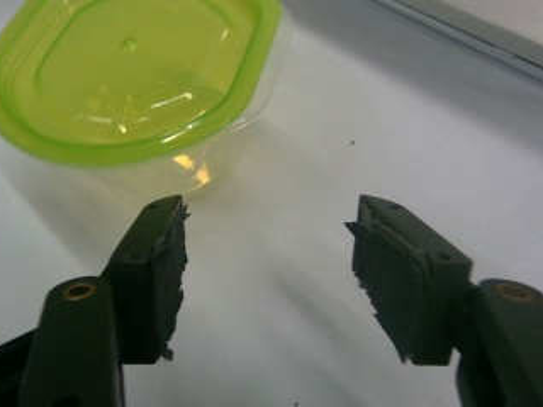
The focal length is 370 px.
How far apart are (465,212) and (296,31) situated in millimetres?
131

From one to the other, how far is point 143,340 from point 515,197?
15.9 centimetres

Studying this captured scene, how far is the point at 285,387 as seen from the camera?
135mm

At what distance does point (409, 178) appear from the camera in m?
0.17

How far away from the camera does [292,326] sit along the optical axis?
0.14 m

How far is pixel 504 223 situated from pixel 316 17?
0.14m

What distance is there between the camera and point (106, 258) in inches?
6.21

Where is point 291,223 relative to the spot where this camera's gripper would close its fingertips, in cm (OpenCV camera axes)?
(0.9, 0.2, 4.9)

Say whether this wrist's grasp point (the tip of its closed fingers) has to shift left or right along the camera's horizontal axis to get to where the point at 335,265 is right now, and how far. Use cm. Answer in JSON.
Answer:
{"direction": "right", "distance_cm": 2.7}

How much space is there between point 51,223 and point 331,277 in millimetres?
131

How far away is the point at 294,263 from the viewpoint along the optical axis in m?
0.15

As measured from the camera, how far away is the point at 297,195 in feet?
0.55

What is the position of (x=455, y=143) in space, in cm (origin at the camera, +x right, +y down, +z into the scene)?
(8.3, -2.7, 17.4)

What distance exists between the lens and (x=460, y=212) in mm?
160

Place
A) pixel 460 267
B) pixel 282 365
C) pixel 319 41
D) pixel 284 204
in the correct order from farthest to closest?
1. pixel 319 41
2. pixel 284 204
3. pixel 282 365
4. pixel 460 267

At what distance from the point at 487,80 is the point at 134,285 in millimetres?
193

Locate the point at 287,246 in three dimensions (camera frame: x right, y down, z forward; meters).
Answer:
(0.006, 0.018, 0.157)

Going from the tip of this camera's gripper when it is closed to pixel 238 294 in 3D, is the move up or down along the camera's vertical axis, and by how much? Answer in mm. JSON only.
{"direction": "down", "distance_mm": 31}

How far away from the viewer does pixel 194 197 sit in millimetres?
169

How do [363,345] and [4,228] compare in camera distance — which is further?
[4,228]

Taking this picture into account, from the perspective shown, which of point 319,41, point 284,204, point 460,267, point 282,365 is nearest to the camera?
point 460,267

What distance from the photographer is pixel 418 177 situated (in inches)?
6.62

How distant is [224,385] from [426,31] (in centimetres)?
20.1

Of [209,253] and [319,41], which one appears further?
[319,41]

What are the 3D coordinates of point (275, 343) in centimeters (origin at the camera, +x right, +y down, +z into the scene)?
(0.1, 5.3, 14.1)

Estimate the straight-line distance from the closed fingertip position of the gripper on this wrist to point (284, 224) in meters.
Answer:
0.05

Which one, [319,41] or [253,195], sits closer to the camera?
[253,195]
